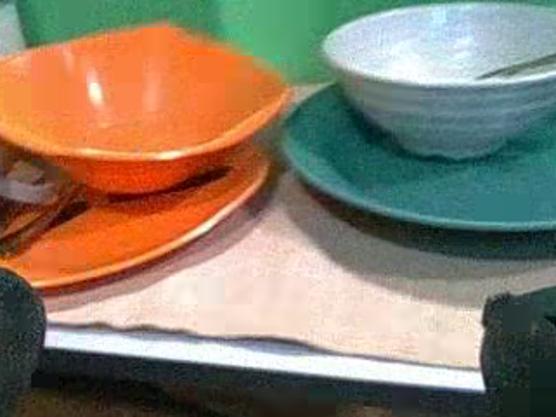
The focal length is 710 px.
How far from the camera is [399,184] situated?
39.9 cm

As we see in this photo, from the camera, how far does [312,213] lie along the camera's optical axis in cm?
38.6

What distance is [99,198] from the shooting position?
407 mm

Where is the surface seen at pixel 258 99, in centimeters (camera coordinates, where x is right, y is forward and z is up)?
(-1.2, 42.9, 6.4)

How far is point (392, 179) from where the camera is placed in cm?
40.3

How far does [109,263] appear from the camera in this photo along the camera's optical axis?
34.3 cm

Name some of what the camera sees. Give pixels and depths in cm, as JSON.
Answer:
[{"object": "orange bowl", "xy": [130, 101], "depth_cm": 48.0}]

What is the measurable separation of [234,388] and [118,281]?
0.300 ft

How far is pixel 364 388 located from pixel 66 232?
198 millimetres

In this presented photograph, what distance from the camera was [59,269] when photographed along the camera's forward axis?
0.353 m

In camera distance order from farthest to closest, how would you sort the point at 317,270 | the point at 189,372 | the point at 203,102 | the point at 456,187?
1. the point at 203,102
2. the point at 456,187
3. the point at 317,270
4. the point at 189,372

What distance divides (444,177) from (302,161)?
0.263 ft

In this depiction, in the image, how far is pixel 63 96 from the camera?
457 mm

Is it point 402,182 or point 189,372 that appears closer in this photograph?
point 189,372

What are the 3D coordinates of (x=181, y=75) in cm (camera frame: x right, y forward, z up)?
(-6.7, 48.2, 9.0)

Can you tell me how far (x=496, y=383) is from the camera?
0.317ft

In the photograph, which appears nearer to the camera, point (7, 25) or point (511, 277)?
point (511, 277)

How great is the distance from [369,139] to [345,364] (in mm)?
187
